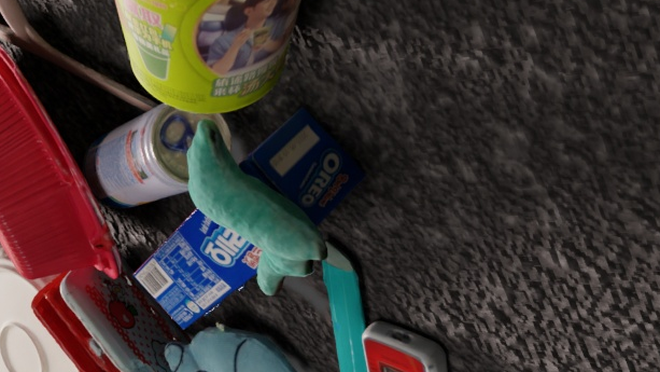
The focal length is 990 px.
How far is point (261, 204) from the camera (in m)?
0.502
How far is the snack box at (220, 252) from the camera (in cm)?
61.5
